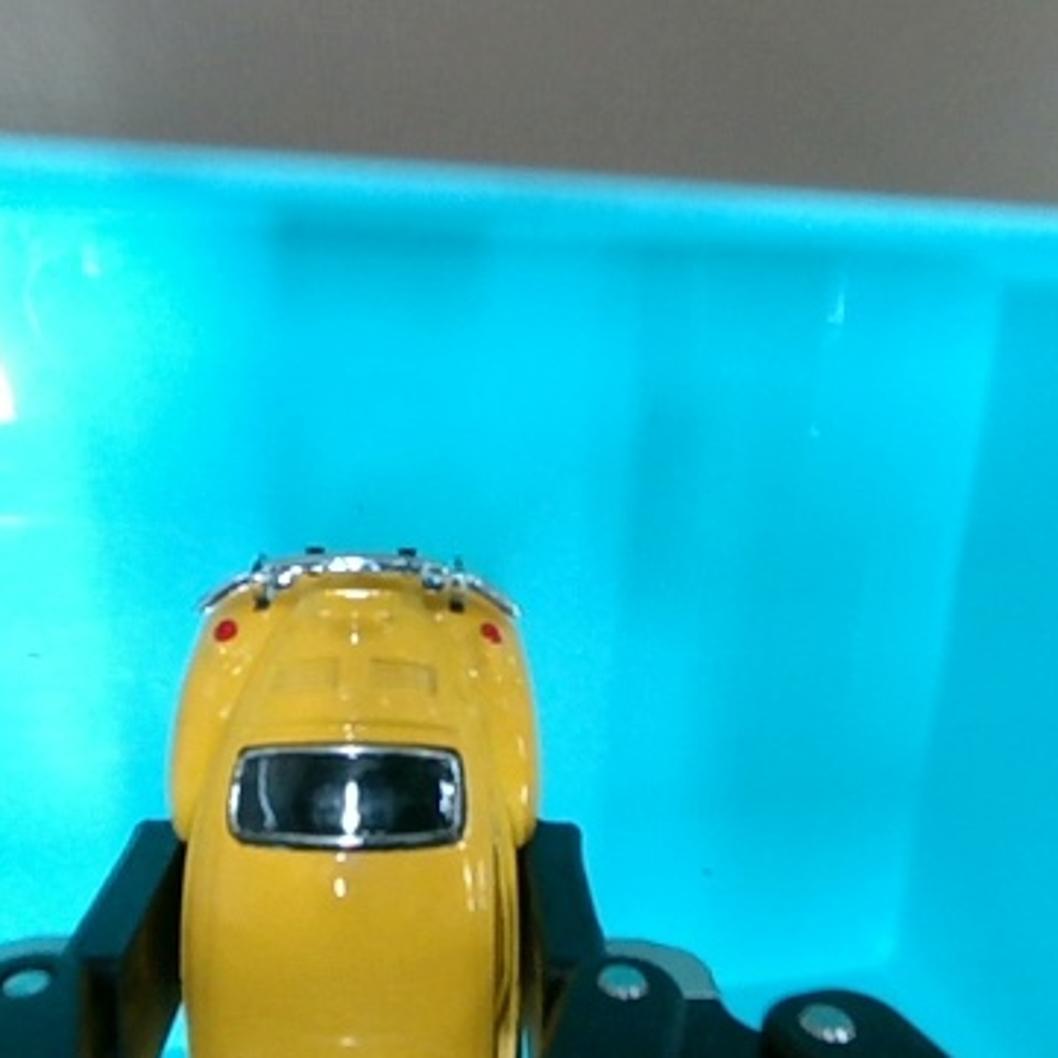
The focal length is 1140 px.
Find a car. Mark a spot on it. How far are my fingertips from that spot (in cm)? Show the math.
Where the fingertips would meet: pixel (354, 884), depth ≈ 16.4 cm
Car: pixel (353, 763), depth ≈ 13.4 cm
Ahead = object depth − fingertip depth = 13.4 − 16.4 = -3.0 cm
Right of the fingertips ≈ 0.2 cm
Down from the fingertips ≈ -2.6 cm
Distance = √(ahead² + right² + down²) = √((-3.0)² + 0.2² + (-2.6)²) = 4.0 cm
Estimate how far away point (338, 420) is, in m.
0.27
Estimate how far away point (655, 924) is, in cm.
32.9
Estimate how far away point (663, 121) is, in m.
0.28
